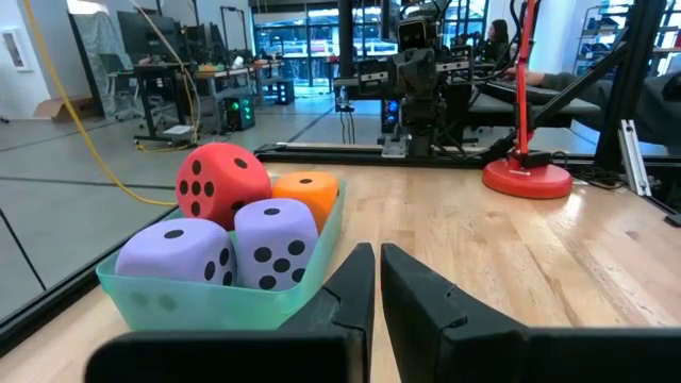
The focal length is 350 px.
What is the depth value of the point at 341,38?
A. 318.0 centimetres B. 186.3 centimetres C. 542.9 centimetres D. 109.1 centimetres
D
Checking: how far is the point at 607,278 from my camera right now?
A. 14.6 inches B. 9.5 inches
A
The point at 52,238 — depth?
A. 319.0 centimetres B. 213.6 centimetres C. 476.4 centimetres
B
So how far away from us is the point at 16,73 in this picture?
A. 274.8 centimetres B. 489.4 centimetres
B
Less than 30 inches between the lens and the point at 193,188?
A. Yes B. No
A
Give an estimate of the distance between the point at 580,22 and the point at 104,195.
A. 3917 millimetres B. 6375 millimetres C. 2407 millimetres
B
